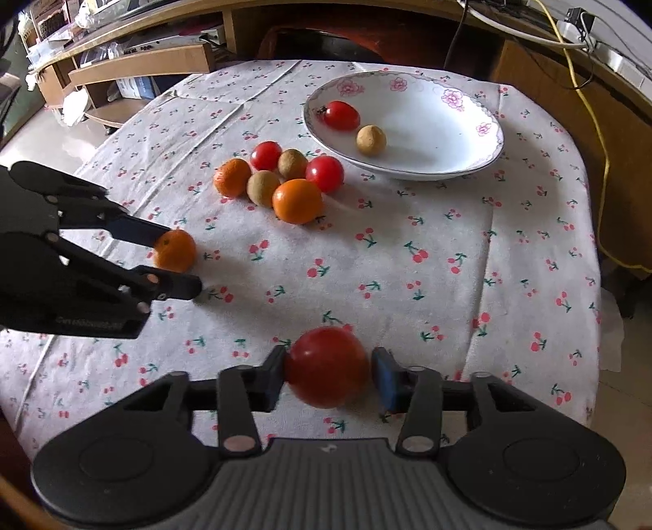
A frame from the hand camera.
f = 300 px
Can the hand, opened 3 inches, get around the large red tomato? yes
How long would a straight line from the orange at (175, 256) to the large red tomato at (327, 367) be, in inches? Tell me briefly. I'd say 5.0 inches.
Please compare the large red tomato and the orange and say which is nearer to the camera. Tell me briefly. The large red tomato is closer.
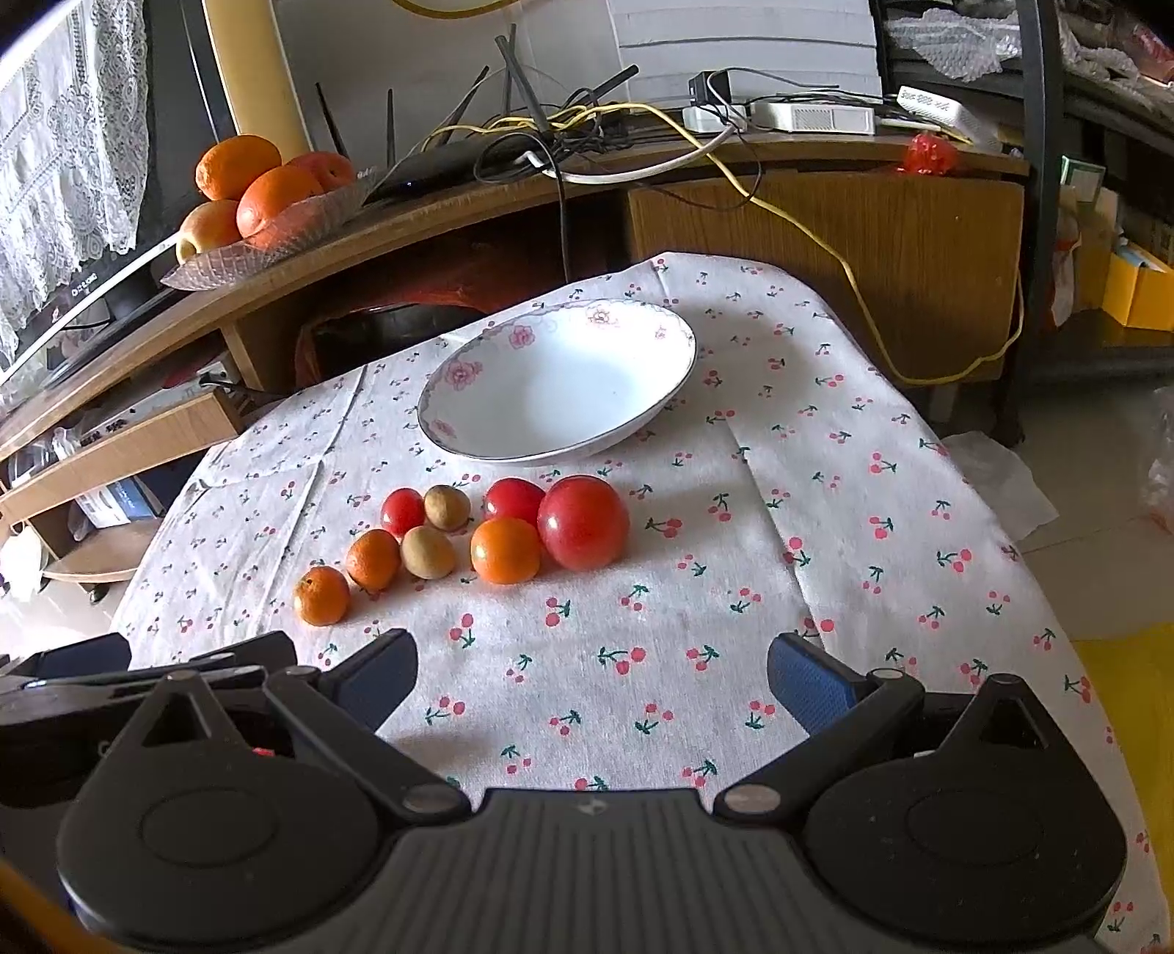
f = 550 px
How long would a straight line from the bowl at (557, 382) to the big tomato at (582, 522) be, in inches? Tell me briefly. I'd say 6.3 inches.
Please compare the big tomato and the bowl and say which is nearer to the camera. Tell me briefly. The big tomato is closer.
